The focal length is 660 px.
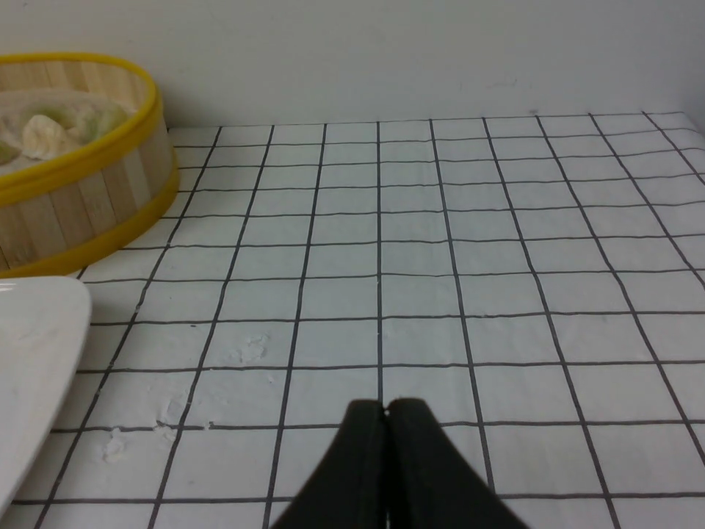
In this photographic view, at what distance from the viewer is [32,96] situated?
1.843 ft

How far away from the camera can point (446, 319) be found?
0.37 m

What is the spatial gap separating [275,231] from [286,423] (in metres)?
0.18

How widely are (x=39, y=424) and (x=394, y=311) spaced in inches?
7.36

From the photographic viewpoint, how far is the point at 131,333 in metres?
0.38

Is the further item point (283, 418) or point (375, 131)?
point (375, 131)

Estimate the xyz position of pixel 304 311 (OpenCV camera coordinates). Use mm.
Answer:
(-28, 27, 384)

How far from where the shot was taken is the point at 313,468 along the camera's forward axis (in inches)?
11.50

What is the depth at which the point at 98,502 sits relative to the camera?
0.28 m

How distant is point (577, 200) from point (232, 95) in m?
0.31

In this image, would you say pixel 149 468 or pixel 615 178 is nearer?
pixel 149 468

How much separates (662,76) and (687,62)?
0.87 inches

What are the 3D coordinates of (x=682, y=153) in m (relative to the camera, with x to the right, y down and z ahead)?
(0.260, -0.087, 0.524)

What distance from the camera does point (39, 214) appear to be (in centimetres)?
40.5

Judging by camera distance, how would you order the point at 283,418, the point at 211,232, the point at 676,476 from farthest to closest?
the point at 211,232
the point at 283,418
the point at 676,476

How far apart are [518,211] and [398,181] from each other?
0.319 feet

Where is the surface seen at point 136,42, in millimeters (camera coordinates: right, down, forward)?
(-182, -187, 572)

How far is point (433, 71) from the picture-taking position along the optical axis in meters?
0.58

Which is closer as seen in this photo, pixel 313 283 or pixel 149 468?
pixel 149 468

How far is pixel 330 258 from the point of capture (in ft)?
1.40

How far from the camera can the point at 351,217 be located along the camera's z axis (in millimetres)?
470

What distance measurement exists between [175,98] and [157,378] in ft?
1.09

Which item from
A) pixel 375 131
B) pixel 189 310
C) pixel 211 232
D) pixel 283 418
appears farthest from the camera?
pixel 375 131
